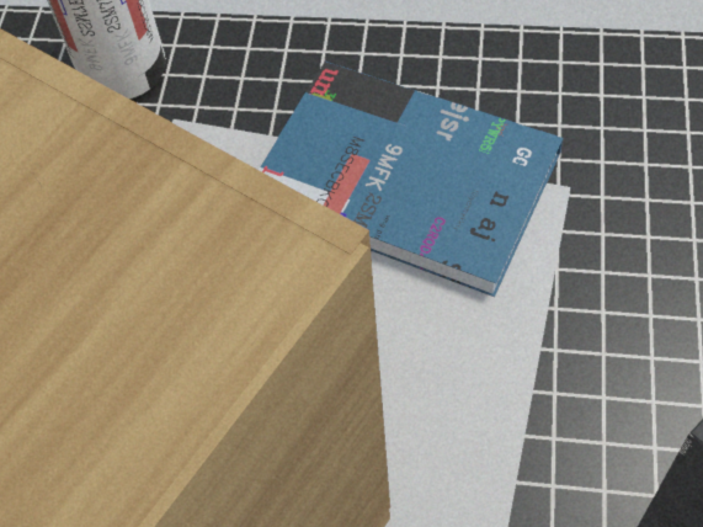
[INFO] true distance the can seen at (101, 5) to the book seen at (416, 172) (cm): 23.6
[INFO] the book seen at (416, 172) behind the spot at (198, 297) (depth) (cm): 36.4
[INFO] the spot at (277, 230)-to-can seen at (101, 5) depth gap (cm): 33.4
[INFO] 3D dist the spot at (209, 171) to the spot at (493, 182) (cm): 36.2
[INFO] estimated 3D distance, the spot at (277, 230) to the spot at (384, 140) (cm): 37.7
